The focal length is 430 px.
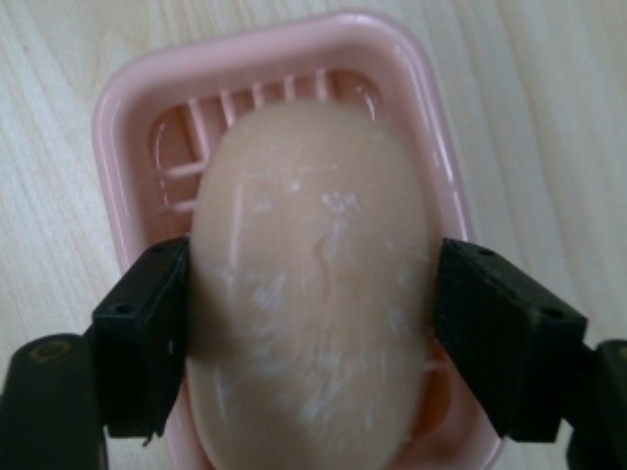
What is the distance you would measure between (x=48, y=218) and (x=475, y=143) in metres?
0.139

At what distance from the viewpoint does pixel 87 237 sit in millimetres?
128

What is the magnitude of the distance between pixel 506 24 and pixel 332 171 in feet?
0.350

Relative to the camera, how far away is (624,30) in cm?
14.9

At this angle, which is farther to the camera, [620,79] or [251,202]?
[620,79]

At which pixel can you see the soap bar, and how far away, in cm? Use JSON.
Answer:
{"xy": [310, 294], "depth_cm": 7.4}

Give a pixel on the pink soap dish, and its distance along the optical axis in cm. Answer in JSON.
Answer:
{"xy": [124, 126], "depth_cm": 9.8}

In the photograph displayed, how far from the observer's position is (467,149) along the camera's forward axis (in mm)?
143

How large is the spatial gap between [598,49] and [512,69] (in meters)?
0.029

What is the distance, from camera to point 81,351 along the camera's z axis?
0.060 meters

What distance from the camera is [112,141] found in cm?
9.7

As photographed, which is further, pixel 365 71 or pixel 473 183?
pixel 473 183

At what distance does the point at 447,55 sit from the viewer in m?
0.142

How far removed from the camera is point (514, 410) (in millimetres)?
72

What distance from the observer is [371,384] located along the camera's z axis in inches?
3.03

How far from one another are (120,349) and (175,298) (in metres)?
0.016

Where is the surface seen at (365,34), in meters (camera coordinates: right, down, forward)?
(0.013, -0.049, 0.106)

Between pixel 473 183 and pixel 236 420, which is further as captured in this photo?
pixel 473 183

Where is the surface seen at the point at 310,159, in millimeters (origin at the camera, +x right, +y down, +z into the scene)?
(-1, -13, 76)
